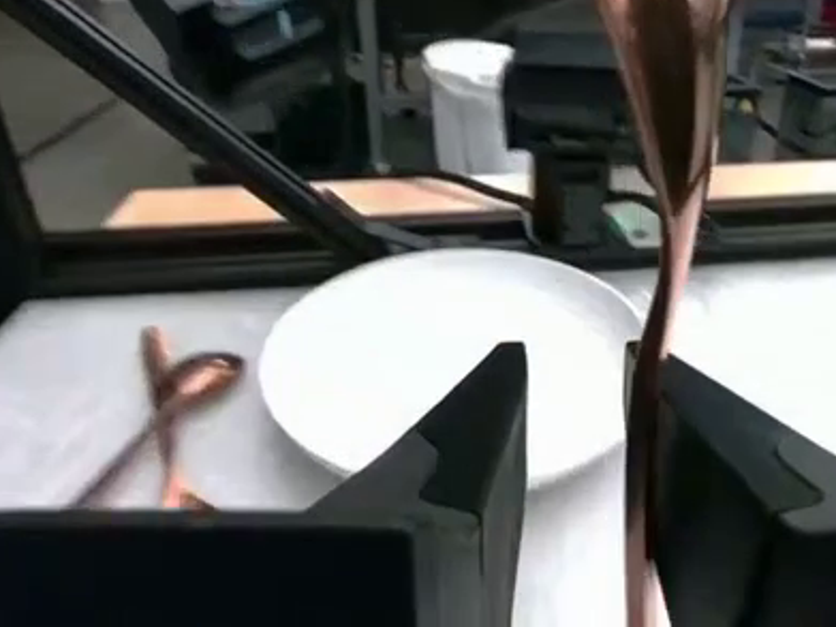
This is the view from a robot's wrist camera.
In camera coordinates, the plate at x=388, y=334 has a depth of 386 millimetres.
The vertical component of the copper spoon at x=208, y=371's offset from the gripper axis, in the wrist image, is 133 millimetres down.
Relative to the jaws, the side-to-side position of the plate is 78 millimetres to the left.
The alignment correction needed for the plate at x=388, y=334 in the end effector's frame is 78 millimetres to the left and 127 millimetres down.
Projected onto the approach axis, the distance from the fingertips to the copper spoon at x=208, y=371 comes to 218 millimetres.
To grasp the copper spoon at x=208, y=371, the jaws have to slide left.
